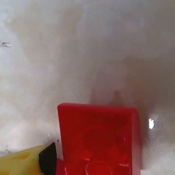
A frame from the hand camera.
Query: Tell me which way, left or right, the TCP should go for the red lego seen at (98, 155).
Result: left
